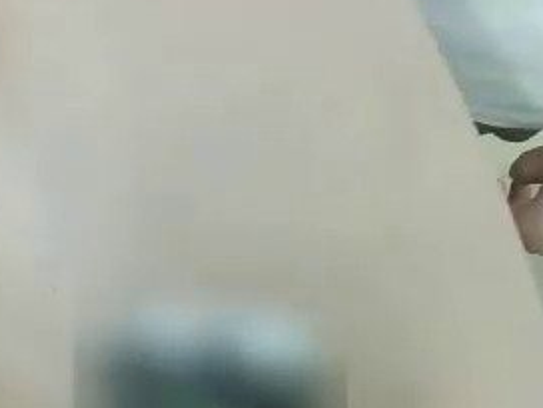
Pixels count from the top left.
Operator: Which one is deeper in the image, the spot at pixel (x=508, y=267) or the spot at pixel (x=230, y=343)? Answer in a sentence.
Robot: That's the spot at pixel (x=508, y=267).
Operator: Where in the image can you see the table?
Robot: (x=124, y=191)
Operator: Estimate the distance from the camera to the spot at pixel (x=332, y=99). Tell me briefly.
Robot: Depth: 0.212 metres.
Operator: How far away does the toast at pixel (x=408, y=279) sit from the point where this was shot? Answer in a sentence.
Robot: The camera can't see the toast from here.
